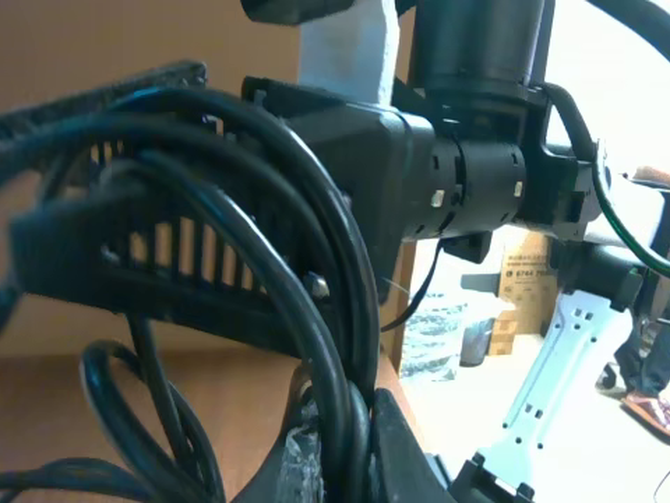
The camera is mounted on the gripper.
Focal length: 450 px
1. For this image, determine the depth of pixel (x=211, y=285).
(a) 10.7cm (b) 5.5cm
(a)
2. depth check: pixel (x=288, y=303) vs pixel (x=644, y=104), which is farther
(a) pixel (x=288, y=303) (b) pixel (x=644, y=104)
(b)
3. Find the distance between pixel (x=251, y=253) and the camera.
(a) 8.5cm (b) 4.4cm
(a)
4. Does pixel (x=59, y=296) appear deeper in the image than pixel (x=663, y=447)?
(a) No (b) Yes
(a)
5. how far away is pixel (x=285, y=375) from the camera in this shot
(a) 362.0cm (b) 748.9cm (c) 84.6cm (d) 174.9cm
(c)
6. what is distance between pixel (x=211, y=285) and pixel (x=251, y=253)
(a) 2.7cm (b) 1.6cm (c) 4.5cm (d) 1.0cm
(a)
